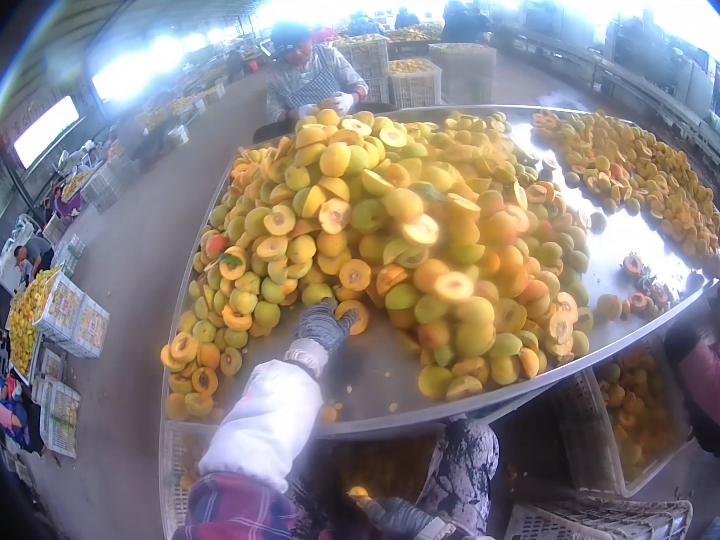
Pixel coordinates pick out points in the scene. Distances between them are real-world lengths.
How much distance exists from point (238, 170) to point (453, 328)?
2.786 ft

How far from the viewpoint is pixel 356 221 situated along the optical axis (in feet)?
1.551

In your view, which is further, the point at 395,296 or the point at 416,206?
the point at 395,296

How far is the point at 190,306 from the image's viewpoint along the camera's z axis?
61.8 centimetres

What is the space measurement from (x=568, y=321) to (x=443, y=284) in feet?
0.852

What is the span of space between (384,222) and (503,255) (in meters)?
0.226

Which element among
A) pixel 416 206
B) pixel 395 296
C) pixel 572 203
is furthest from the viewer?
pixel 572 203

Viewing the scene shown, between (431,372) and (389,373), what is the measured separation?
7.8cm

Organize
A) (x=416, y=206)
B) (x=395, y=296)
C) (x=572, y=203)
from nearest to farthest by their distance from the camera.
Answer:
(x=416, y=206), (x=395, y=296), (x=572, y=203)

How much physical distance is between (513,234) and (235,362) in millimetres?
636

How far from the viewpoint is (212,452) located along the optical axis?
8.17 inches

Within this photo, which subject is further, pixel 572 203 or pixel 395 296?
pixel 572 203

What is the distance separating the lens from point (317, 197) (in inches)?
18.79

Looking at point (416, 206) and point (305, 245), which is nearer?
point (416, 206)

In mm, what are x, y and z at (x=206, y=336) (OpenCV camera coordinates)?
(-345, 142, 537)

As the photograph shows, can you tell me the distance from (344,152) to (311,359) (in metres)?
0.341

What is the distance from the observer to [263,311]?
0.561 meters

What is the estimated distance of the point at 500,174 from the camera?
23.19 inches

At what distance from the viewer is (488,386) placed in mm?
395

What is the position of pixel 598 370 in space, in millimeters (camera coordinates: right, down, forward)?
(661, 278, 520)

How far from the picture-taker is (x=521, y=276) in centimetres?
41.4

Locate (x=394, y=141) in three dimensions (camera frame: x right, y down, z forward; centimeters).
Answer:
(6.9, -26.9, 53.4)

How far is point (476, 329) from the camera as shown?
15.63 inches
